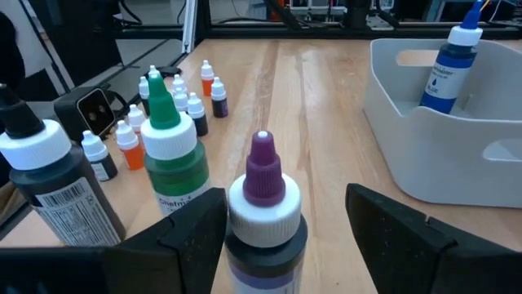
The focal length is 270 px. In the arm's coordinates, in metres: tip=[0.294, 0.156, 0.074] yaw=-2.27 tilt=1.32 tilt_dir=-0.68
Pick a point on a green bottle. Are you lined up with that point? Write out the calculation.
Green bottle: at (176, 166)
Going straight down, the gripper lands at: (287, 193)
Error right in the image ≈ -0.056 m
Error up in the image ≈ 0.029 m
Image right, in the arm's axes = (cos(yaw), sin(yaw)) = (cos(-2.27), sin(-2.27)) = (-0.644, -0.765)
Image up, in the arm's axes = (-sin(yaw), cos(yaw)) = (0.765, -0.644)
Move = error right × image right + error up × image up = -0.056 × (-0.644, -0.765) + 0.029 × (0.765, -0.644) = (0.058, 0.024) m
Goal = tip + move = (0.294, 0.156) + (0.058, 0.024) = (0.352, 0.180) m
Length of the move = √(0.058² + 0.024²) = 0.063 m
Lined up (within 0.02 m)? 0.063 ≥ 0.02, so no
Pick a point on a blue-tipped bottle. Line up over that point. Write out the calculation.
Blue-tipped bottle: at (457, 53)
Going straight down, the gripper lands at: (287, 193)
Error right in the image ≈ 0.198 m
Error up in the image ≈ 0.209 m
Image right, in the arm's axes = (cos(yaw), sin(yaw)) = (cos(-2.27), sin(-2.27)) = (-0.644, -0.765)
Image up, in the arm's axes = (-sin(yaw), cos(yaw)) = (0.765, -0.644)
Move = error right × image right + error up × image up = 0.198 × (-0.644, -0.765) + 0.209 × (0.765, -0.644) = (0.032, -0.286) m
Goal = tip + move = (0.294, 0.156) + (0.032, -0.286) = (0.326, -0.130) m
Length of the move = √(0.032² + (-0.286)²) = 0.288 m
Lined up before the move (within 0.02 m)? 0.288 ≥ 0.02, so no
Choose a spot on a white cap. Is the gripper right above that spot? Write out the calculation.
White cap: at (95, 148)
Going straight down, the gripper lands at: (287, 193)
Error right in the image ≈ -0.156 m
Error up in the image ≈ 0.105 m
Image right, in the arm's axes = (cos(yaw), sin(yaw)) = (cos(-2.27), sin(-2.27)) = (-0.644, -0.765)
Image up, in the arm's axes = (-sin(yaw), cos(yaw)) = (0.765, -0.644)
Move = error right × image right + error up × image up = -0.156 × (-0.644, -0.765) + 0.105 × (0.765, -0.644) = (0.181, 0.052) m
Goal = tip + move = (0.294, 0.156) + (0.181, 0.052) = (0.475, 0.208) m
Length of the move = √(0.181² + 0.052²) = 0.188 m
Lined up (within 0.02 m)? 0.188 ≥ 0.02, so no
